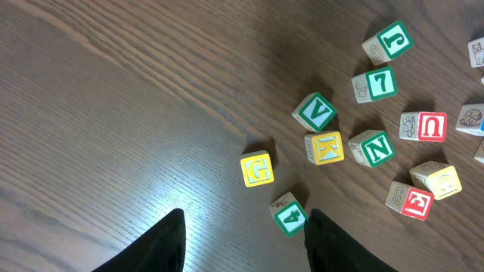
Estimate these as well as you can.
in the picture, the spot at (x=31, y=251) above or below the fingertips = below
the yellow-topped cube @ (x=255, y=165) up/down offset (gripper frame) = down 6.4 centimetres
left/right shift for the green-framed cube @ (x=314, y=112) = right 7.3 centimetres
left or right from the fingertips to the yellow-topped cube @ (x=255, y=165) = right
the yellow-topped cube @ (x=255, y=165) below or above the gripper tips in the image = above
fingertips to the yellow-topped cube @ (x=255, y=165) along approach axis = 14.2 centimetres
